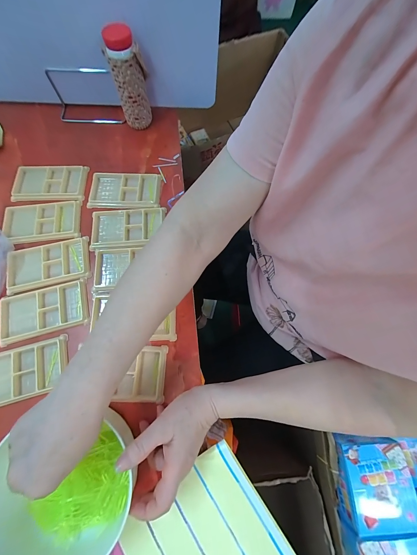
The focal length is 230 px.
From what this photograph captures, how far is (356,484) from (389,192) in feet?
2.248

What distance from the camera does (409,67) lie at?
5.51 inches

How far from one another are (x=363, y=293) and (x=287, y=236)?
4.02 inches

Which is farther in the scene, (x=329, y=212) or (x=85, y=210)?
(x=85, y=210)

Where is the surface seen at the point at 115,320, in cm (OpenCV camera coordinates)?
(-9.7, 4.4, 24.0)

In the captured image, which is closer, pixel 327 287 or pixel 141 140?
pixel 327 287

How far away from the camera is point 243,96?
1032mm

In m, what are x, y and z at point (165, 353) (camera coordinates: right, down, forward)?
(-0.067, 0.118, 0.363)

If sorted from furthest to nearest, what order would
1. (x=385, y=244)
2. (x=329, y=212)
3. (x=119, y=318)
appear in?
(x=119, y=318)
(x=329, y=212)
(x=385, y=244)

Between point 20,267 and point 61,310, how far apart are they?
4.79 inches

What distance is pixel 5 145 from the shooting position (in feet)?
1.595

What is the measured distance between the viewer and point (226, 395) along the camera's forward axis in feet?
0.975

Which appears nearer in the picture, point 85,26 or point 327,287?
point 327,287

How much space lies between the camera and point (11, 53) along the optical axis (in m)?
0.428

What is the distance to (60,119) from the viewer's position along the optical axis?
51.1cm

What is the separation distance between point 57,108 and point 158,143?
0.259 meters

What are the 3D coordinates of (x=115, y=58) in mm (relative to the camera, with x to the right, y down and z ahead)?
(-160, -377, 387)

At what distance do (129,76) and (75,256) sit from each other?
1.134 feet

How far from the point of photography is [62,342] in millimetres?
359

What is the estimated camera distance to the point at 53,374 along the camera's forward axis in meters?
0.352

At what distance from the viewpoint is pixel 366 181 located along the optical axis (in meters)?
0.182

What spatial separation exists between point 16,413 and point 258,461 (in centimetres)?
58.7

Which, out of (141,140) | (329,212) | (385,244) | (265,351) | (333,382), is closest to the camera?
(385,244)
